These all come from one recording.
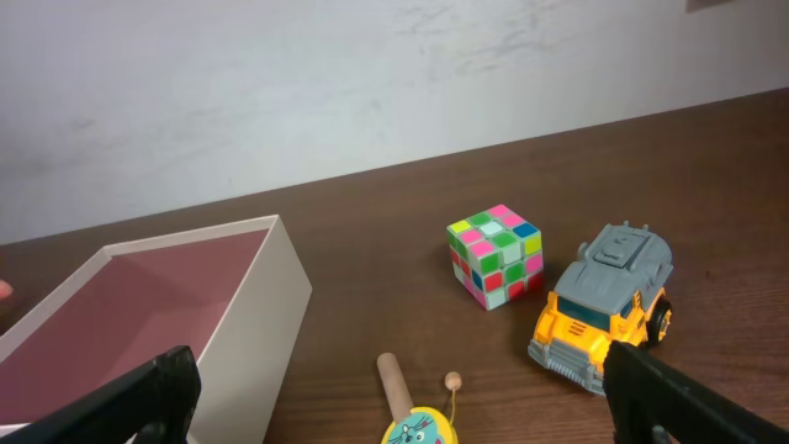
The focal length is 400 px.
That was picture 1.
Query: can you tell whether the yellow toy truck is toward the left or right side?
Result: right
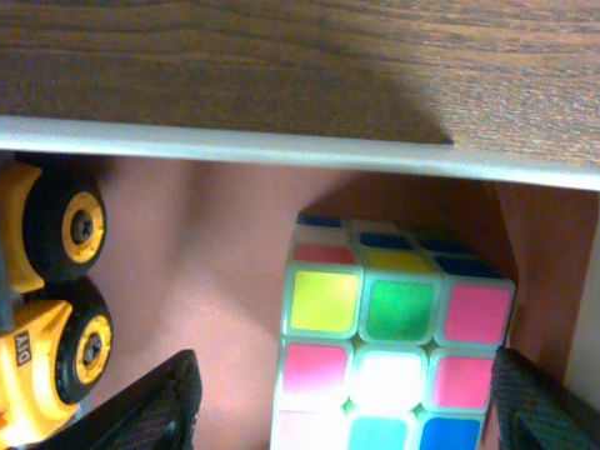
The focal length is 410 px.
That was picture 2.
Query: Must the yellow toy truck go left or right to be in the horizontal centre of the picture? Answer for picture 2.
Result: right
